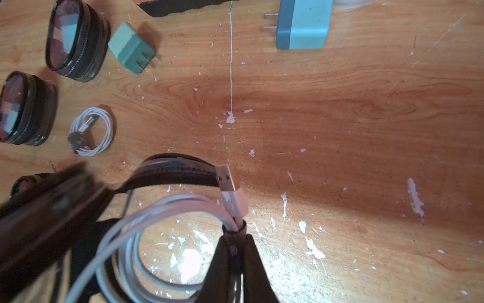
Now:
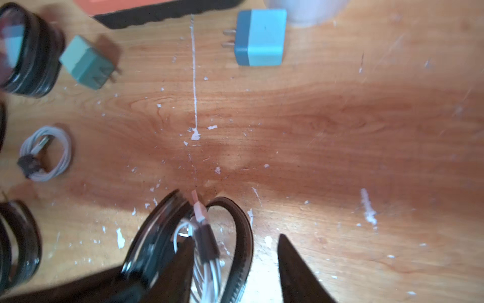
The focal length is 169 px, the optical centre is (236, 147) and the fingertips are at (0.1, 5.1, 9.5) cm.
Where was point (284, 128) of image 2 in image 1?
[324, 112]
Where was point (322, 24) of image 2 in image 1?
[370, 5]
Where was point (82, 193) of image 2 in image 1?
[121, 170]
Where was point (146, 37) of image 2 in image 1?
[185, 24]
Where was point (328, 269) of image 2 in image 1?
[366, 259]
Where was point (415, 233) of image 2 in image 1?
[471, 229]
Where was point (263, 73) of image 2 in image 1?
[303, 57]
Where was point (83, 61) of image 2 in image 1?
[129, 45]
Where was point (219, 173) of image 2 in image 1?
[253, 156]
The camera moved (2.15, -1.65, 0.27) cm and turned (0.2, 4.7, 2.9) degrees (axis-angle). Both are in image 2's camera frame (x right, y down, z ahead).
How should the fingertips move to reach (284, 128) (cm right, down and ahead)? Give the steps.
Same point in image 1: (324, 112)
Lens distortion: small
With the camera's turn undone = (324, 112) rotated by (-0.2, -4.7, -2.9) degrees = (305, 110)
Parallax in x = 305 - 284 = 21 px
Pixels from centre = 305 - 236 = 69 px
Depth = (focal length * move right - pixels from centre * move ahead) / parallax = (169 * 2.15 - 69 * 0.27) / 21 = (363.35 - 18.63) / 21 = 344.72 / 21 = 16.4 cm
Right of the camera = (x - centre x) * depth / focal length = (284 - 236) * 16.4 / 169 = 4.7 cm
Down from the camera = (y - centre y) * depth / focal length = (128 - 147) * 16.4 / 169 = -1.8 cm
From the fingertips = (right, down, depth) - fingertips = (4.7, -1.8, 16.4) - (0.1, 5.1, 9.5) = (4.6, -6.9, 6.9) cm
Would the fingertips close on that exact spot? no
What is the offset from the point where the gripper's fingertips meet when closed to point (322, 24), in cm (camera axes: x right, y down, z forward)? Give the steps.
Same point in image 1: (370, 5)
Lens distortion: small
With the camera's turn undone = (370, 5) rotated by (-0.2, -4.7, -2.9) degrees = (342, 8)
Parallax in x = 342 - 322 = 20 px
Pixels from centre = 342 - 236 = 106 px
Depth = (focal length * move right - pixels from centre * move ahead) / parallax = (169 * 2.15 - 106 * 0.27) / 20 = (363.35 - 28.62) / 20 = 334.73 / 20 = 16.7 cm
Right of the camera ≈ 8.5 cm
Down from the camera ≈ -11.4 cm
From the fingertips = (right, down, depth) - fingertips = (8.5, -11.4, 16.7) - (0.1, 5.1, 9.5) = (8.4, -16.5, 7.2) cm
Would the fingertips close on that exact spot? no
